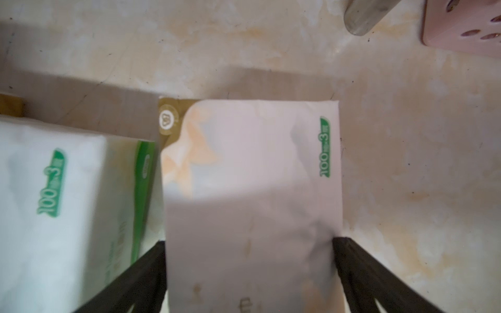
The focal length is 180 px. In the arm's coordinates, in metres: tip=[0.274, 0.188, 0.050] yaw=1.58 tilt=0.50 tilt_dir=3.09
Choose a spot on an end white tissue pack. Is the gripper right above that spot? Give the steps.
End white tissue pack: pixel (75, 175)
Going straight down, the gripper lands at: (250, 225)
Offset right in the picture ≈ -0.082 m
Offset up in the picture ≈ 0.040 m
Picture right, in the arm's axes = (cos(yaw), sin(yaw)) = (cos(1.58), sin(1.58)) = (-0.009, 1.000)
Picture up, in the arm's axes = (-sin(yaw), cos(yaw)) = (-1.000, -0.009)
Move = offset right * picture right + offset up * picture up = -0.082 * (-0.009, 1.000) + 0.040 * (-1.000, -0.009) = (-0.039, -0.082) m
Goal = tip + move = (0.274, 0.188) + (-0.039, -0.082) = (0.235, 0.106) m
Distance to move = sqrt((-0.039)^2 + (-0.082)^2) = 0.091 m
Lined up (within 0.02 m)? 0.091 >= 0.02, so no
